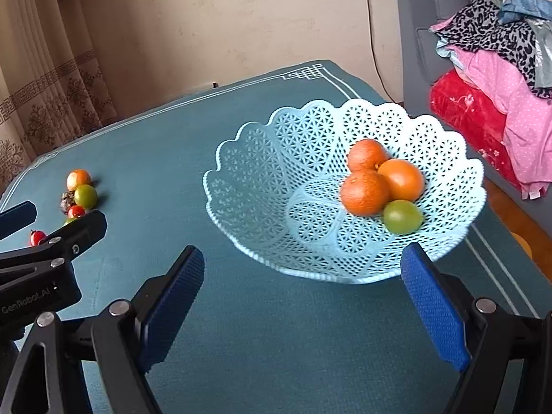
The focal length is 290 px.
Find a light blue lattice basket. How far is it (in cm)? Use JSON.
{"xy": [272, 191], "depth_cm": 26.2}
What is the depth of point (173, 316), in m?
0.078
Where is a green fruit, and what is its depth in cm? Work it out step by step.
Pixel: (402, 218)
Opposite edges: (402, 199), (402, 234)
Apparent size = 234 − 199 = 35 px
Actual size ≈ 2.6 cm
Distance from the camera = focal length × actual size / apparent size = 290 × 2.6 / 35 = 21.5 cm
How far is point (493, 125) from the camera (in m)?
1.047
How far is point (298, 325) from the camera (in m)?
0.174
